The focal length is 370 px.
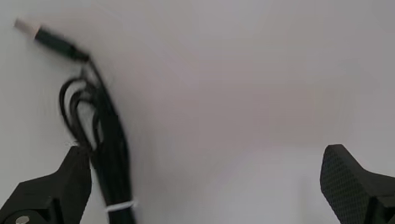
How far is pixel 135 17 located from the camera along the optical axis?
20.7cm

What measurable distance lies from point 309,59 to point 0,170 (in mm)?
187

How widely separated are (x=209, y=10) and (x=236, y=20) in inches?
0.62

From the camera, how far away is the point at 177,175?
203mm

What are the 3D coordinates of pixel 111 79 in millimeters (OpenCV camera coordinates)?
(-49, -18, 207)

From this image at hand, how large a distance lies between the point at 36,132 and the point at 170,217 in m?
0.092

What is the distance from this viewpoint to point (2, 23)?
0.211 meters

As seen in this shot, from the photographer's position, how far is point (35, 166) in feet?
0.680

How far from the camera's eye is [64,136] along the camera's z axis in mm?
207

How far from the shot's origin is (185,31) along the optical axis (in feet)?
0.674

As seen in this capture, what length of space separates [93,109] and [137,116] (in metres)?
0.025

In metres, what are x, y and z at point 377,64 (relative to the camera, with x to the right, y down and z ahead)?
(0.095, -0.025, 0.199)

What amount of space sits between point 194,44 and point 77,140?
8.4 cm

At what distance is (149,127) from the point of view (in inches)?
8.06

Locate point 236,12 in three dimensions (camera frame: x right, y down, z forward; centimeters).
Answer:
(2.1, -5.4, 20.4)

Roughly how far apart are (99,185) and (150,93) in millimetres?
58

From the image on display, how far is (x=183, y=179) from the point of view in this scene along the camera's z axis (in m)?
0.203

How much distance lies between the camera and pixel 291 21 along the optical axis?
0.202 meters
